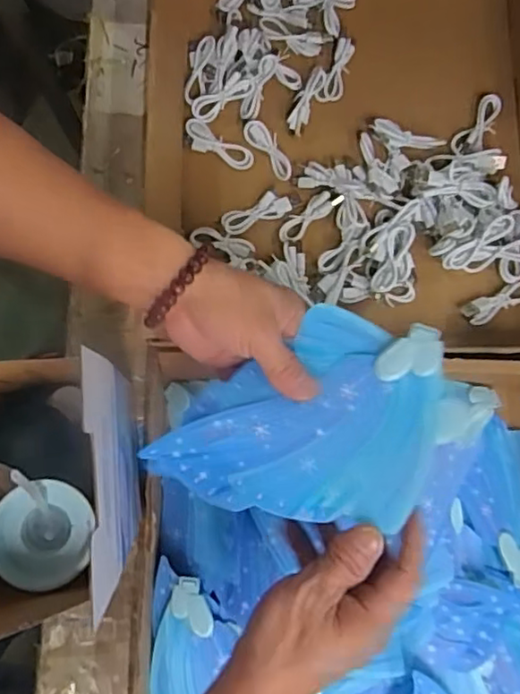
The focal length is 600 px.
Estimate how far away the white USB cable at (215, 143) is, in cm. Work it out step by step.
Opposite edges: (185, 129), (253, 164)
Real size ≈ 7.3 cm
Size in the image = √((253 − 185)² + (164 − 129)²) = 76 px
Depth = focal length × real size / size in the image = 600 × 7.3 / 76 = 57.6 cm
